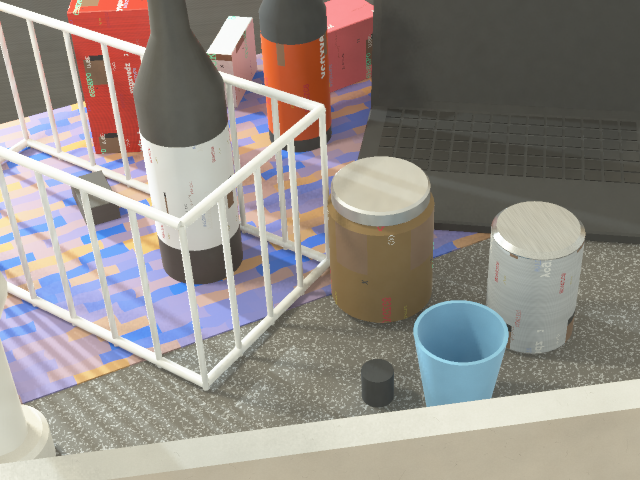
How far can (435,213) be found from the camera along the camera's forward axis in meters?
1.05

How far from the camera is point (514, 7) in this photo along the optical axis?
1.14 meters

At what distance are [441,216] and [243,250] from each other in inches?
7.52

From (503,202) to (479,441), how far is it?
51.4 centimetres

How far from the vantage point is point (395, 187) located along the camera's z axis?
902 millimetres

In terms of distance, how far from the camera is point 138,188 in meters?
1.12

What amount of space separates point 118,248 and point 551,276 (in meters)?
0.42

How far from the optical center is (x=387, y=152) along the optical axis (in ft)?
3.72

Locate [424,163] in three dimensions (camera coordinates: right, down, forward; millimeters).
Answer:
(106, -78, 1117)

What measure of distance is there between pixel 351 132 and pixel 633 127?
0.30 meters

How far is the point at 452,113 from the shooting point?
3.897 feet

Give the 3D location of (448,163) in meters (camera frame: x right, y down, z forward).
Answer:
(0.130, -0.078, 1.116)

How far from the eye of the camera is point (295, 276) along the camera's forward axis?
100.7 cm

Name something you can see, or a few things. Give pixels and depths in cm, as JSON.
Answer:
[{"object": "cap", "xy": [377, 383], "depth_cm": 86.1}, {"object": "box", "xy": [235, 52], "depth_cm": 121.1}]

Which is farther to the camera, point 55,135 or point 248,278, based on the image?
point 55,135

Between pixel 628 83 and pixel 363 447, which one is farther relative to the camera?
pixel 628 83

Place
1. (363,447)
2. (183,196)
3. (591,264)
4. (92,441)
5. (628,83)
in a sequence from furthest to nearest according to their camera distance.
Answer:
(628,83)
(591,264)
(183,196)
(92,441)
(363,447)

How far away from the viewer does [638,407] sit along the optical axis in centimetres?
57.7
